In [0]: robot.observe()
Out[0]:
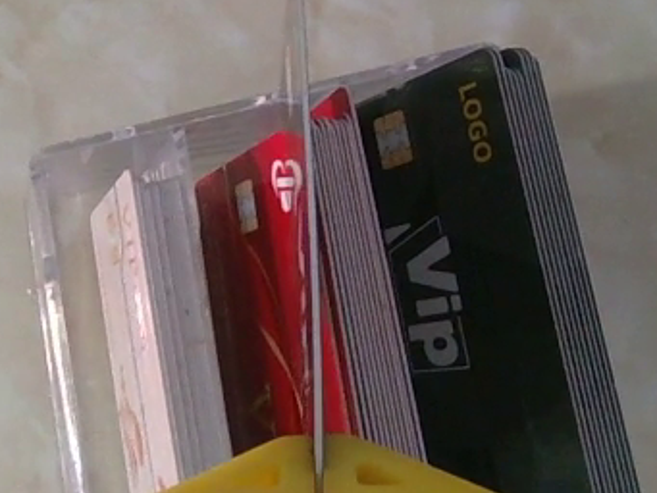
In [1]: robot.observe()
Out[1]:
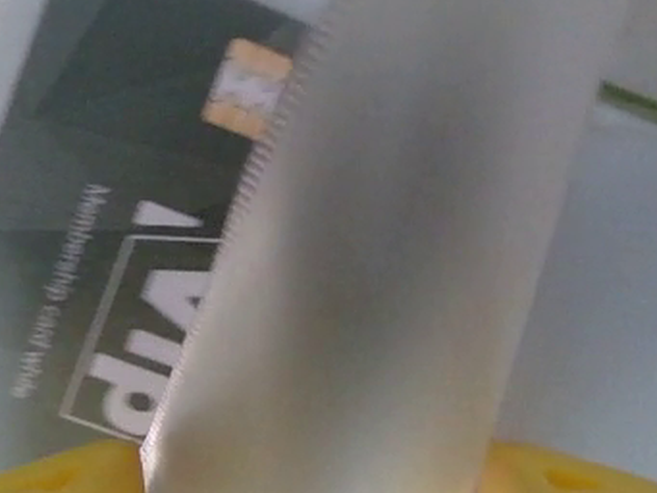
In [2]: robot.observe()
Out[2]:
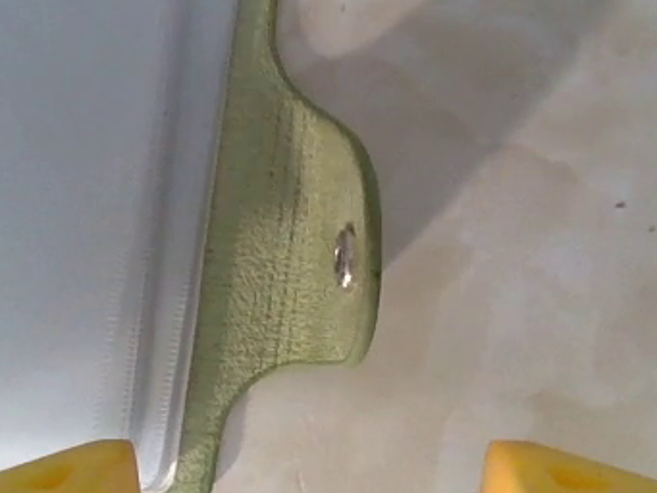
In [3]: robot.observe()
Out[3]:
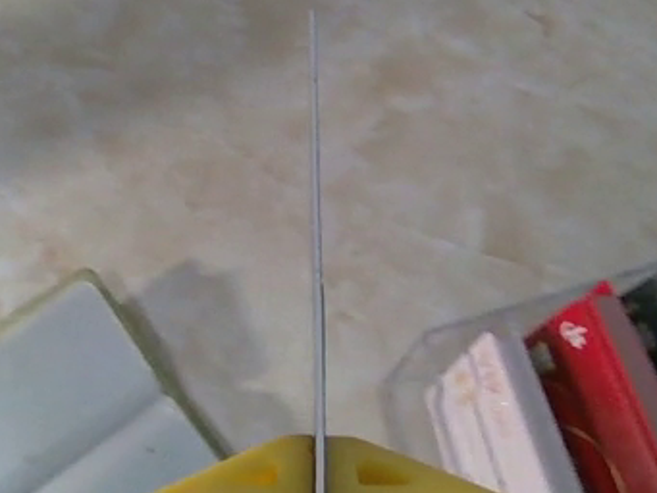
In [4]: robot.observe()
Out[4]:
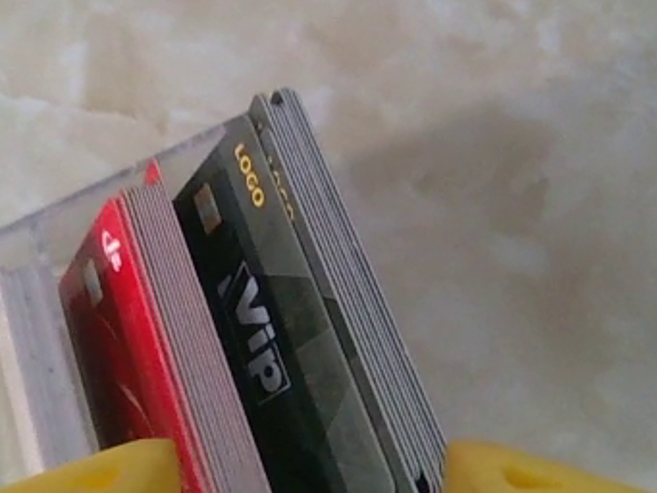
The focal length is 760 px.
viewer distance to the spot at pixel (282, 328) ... 6 in
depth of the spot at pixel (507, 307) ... 9 in
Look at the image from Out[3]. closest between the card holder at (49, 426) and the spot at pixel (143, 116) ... The card holder at (49, 426)
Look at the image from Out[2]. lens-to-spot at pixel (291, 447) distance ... 6 in
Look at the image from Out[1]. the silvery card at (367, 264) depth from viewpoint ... 4 in
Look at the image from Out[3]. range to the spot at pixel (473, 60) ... 17 in
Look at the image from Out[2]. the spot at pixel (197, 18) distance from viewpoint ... 5 in
